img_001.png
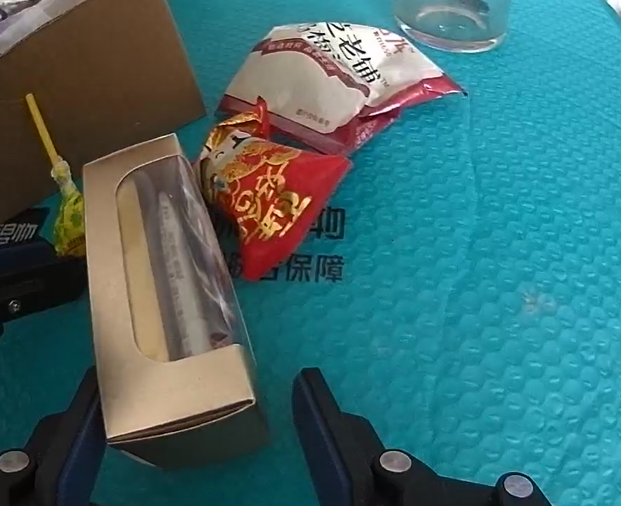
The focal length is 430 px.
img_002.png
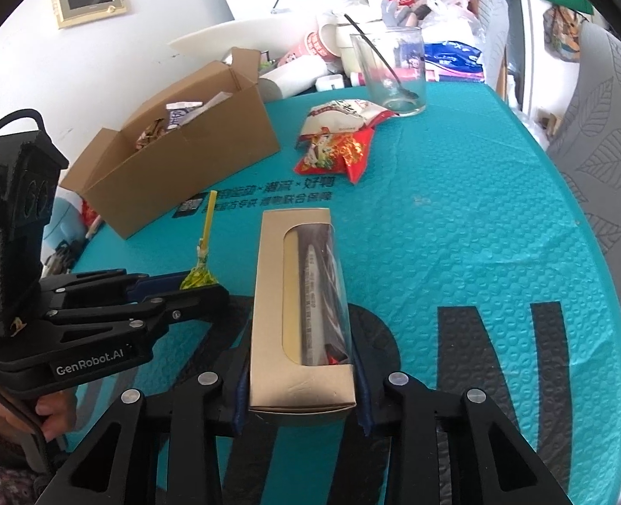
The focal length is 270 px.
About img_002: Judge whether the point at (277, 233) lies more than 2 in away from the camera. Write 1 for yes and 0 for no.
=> 1
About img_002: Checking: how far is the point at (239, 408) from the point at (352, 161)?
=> roughly 7.5 in
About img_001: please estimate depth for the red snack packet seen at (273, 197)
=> 5.4 in from the camera.
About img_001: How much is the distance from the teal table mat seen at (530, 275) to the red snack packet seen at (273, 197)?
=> I'd say 3.8 in.
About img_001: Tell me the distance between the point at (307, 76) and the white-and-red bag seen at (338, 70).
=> roughly 0.6 in
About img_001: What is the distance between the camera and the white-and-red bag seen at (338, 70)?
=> Approximately 6.7 in.
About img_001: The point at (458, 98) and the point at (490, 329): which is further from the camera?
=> Farther: the point at (458, 98)
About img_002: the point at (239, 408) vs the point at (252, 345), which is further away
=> The point at (252, 345) sits farther back.
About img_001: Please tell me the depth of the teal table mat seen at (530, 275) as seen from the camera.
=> The camera is 5.7 in from the teal table mat seen at (530, 275).
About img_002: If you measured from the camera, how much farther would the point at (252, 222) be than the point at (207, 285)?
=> Roughly 2.7 in farther from the camera.
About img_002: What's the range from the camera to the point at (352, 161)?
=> 8.1 in, roughly.
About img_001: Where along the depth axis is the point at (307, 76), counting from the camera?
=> 6.6 in, roughly.
